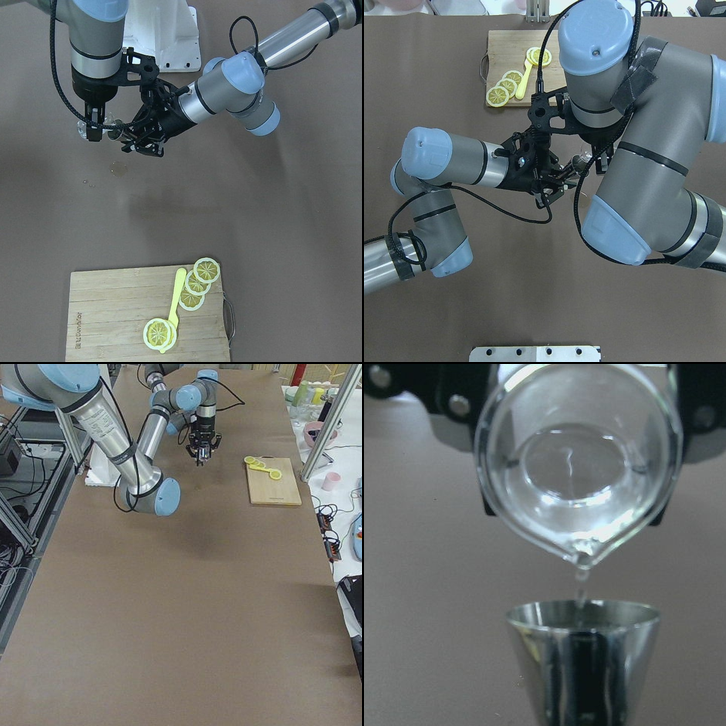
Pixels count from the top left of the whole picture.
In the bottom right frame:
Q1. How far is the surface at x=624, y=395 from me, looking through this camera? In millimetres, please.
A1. ~104 mm

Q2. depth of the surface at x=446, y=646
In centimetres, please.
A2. ~32.0 cm

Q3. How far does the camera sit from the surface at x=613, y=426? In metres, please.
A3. ~0.114 m

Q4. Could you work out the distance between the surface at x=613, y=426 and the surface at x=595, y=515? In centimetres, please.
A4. ~3.2 cm

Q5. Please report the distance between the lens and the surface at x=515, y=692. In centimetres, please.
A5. ~28.7 cm

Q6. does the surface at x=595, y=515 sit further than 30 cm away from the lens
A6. no

